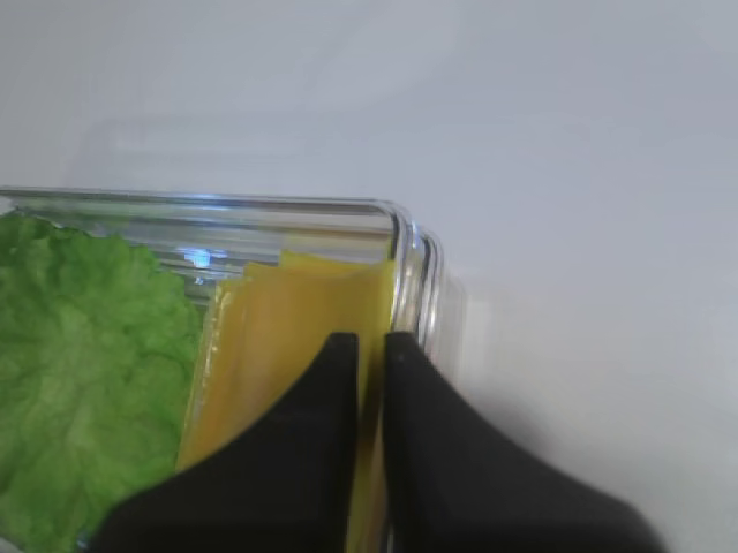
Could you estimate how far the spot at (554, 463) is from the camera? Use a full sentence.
The camera sees the spot at (554, 463) at a depth of 176 millimeters.

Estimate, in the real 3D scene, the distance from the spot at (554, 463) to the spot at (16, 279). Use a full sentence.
The real-world distance between the spot at (554, 463) and the spot at (16, 279) is approximately 211 millimeters.

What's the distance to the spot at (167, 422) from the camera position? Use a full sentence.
The distance between the lens and the spot at (167, 422) is 206 millimeters.

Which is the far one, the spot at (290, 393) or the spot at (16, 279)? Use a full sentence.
Between the spot at (290, 393) and the spot at (16, 279), the more distant from the lens is the spot at (16, 279).

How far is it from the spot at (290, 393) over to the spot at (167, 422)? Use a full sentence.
The spot at (290, 393) and the spot at (167, 422) are 138 millimeters apart.

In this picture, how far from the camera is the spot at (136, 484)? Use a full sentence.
The range from the camera to the spot at (136, 484) is 203 millimeters.

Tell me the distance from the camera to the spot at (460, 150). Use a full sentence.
As far as I can tell, the spot at (460, 150) is 213 millimeters from the camera.

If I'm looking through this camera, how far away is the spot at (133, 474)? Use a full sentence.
The camera sees the spot at (133, 474) at a depth of 204 millimeters.

